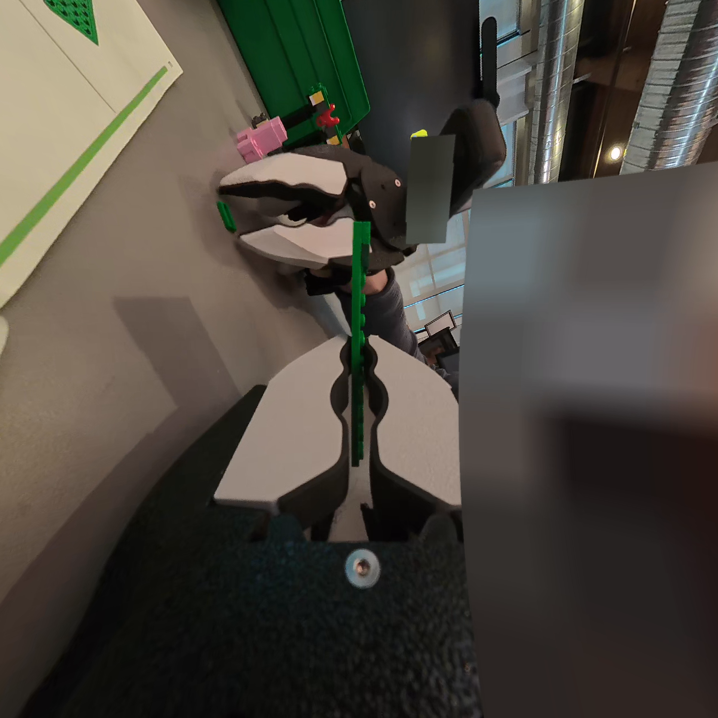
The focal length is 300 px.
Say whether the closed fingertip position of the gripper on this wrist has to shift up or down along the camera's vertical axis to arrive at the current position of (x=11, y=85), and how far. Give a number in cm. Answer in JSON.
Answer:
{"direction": "up", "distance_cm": 6.5}

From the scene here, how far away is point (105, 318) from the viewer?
0.286 ft

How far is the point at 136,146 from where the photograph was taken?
0.414ft

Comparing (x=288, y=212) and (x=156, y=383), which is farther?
(x=288, y=212)

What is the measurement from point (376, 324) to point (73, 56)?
27.7 centimetres

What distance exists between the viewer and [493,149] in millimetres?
180

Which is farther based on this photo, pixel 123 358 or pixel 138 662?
pixel 123 358

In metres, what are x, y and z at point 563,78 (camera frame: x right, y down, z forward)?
(1.900, -2.601, 2.796)

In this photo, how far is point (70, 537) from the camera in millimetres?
64

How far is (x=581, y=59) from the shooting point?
296.3cm

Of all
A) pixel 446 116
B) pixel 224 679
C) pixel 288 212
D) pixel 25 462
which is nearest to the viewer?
pixel 224 679

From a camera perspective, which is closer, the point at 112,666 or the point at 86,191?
the point at 112,666

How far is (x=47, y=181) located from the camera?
8.2 centimetres

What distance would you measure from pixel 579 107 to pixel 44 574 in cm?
488.0

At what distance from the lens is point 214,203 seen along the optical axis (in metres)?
0.175

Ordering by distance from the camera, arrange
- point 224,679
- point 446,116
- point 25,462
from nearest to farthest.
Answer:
point 224,679 → point 25,462 → point 446,116

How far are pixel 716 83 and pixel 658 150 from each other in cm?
36.5

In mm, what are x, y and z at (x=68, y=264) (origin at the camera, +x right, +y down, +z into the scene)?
(-79, -26, 82)

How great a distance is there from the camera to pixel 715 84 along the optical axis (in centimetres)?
173.6

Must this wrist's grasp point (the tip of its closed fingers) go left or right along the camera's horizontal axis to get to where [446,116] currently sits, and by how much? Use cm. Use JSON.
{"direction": "right", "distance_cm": 69.5}

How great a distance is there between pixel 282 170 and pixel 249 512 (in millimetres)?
205

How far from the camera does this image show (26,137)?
0.264ft

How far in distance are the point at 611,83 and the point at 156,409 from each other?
4041 mm

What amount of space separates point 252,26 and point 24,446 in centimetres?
50.0

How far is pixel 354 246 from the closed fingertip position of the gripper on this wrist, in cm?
4.7

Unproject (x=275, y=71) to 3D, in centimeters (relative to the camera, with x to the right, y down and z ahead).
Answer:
(-10.5, -35.9, 37.5)

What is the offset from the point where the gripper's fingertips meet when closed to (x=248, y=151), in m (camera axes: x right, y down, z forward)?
(-0.091, -0.162, 0.104)
